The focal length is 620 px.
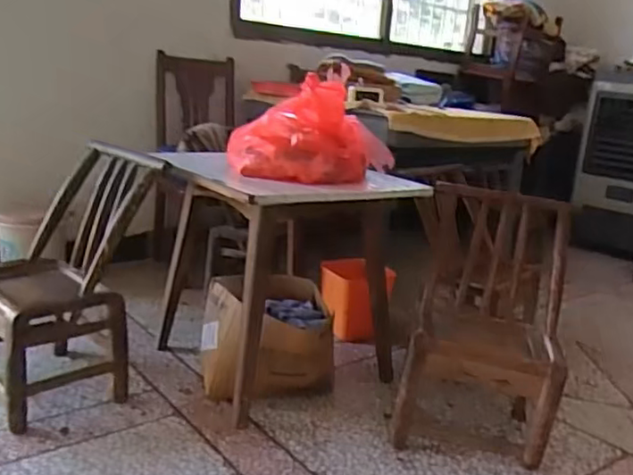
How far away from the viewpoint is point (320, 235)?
2.91m

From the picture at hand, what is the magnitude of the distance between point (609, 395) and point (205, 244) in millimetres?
1532

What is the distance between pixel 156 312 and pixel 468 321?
122.0cm

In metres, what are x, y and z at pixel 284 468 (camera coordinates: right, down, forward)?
(-0.075, 0.544, 1.475)

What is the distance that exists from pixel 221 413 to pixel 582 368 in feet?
4.17

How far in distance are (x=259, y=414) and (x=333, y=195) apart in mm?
633

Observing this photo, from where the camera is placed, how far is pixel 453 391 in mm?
1895

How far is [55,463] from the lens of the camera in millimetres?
1471

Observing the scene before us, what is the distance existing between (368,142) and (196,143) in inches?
35.33

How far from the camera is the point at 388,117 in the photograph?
227.9 cm

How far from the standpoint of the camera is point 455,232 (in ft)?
7.08

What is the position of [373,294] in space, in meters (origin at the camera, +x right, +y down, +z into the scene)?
(0.174, 0.172, 1.885)

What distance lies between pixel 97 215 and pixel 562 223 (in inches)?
52.62

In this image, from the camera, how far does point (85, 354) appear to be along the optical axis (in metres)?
2.06

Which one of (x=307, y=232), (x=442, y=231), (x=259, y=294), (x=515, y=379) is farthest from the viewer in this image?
(x=307, y=232)

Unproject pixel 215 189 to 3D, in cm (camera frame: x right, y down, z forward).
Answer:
(-26.0, -12.4, 163.1)

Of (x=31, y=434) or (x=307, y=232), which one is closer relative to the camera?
(x=31, y=434)

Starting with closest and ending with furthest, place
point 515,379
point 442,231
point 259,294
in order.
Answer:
1. point 515,379
2. point 259,294
3. point 442,231

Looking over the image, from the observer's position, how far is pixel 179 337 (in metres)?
2.22

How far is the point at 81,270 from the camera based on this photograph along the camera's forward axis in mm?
1906

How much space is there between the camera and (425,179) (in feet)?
7.25

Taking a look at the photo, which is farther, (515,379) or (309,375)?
(309,375)

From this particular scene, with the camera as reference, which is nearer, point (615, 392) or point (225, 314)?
point (225, 314)
